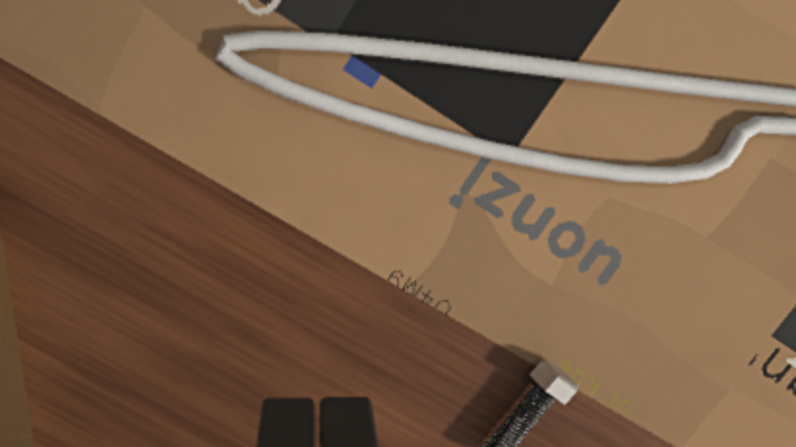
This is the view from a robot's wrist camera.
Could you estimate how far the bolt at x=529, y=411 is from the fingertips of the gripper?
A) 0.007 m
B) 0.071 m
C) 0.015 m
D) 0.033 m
B
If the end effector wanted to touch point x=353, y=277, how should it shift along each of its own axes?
0.009 m to the right / 0.004 m up / 0.053 m forward
